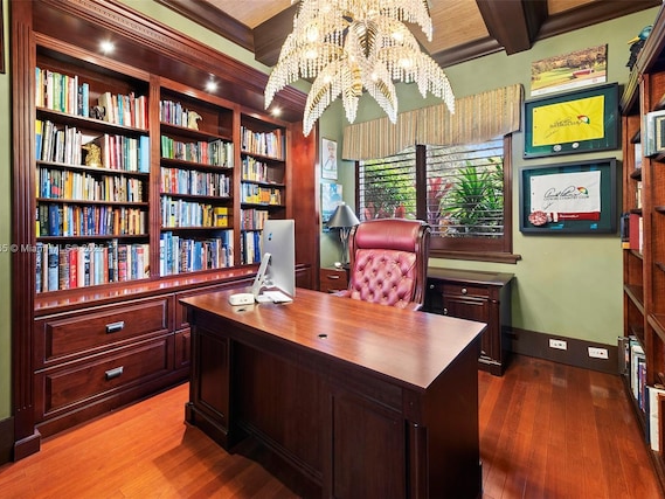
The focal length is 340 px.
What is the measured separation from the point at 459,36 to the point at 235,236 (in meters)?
2.68

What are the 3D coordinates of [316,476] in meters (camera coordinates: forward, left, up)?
(1.48, 0.07, -0.99)

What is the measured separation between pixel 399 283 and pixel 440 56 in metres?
2.29

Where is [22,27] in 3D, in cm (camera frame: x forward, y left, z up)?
(175, 162, 116)

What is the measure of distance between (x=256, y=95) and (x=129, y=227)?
158cm

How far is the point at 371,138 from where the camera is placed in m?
3.85

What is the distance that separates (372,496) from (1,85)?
253cm

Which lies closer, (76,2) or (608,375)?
(76,2)

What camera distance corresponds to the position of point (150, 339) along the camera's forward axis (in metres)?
2.34

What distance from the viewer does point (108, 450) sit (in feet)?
5.89

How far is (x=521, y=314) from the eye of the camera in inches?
119

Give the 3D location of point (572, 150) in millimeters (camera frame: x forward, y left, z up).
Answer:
(2741, -1920, 797)

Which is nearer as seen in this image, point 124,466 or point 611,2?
point 124,466

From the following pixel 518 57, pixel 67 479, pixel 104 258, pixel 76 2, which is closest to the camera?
pixel 67 479

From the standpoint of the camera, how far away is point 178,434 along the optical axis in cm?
194

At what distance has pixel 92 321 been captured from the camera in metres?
2.06

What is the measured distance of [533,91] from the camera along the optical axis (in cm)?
291

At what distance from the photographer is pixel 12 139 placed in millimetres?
1729

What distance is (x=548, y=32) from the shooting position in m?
2.80

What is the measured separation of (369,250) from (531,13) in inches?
84.3

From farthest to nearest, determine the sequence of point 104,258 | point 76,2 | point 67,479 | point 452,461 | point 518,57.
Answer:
point 518,57 > point 104,258 > point 76,2 > point 67,479 > point 452,461

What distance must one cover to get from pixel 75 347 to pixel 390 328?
1.88 m

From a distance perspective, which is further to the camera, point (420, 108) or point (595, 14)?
point (420, 108)
